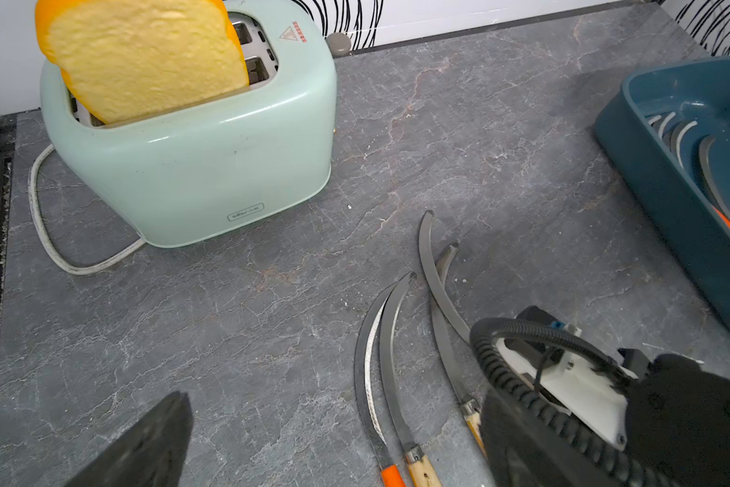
Q: What's the planar correction from the current tool axis to the toaster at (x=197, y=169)? Report lengths in centimetres. Positive means right and down.
A: -11, -1
Q: What is the depth gap between the gripper fingertips and the toaster, along the approach direction only? Report lengths in centimetres.
A: 18
